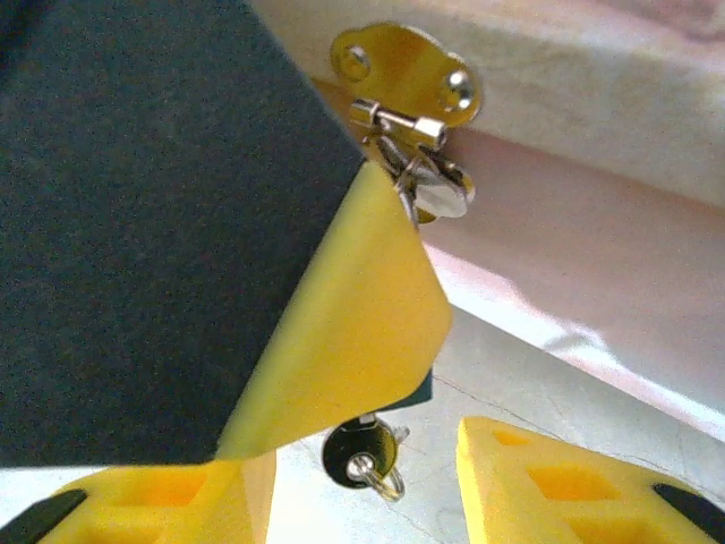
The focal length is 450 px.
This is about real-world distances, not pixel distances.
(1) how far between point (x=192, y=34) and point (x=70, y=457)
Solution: around 4.1 centimeters
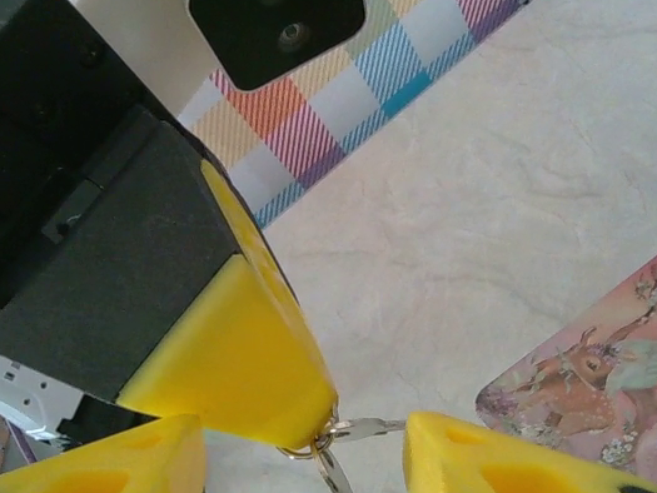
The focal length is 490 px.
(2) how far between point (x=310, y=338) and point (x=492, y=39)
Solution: around 69.4 centimeters
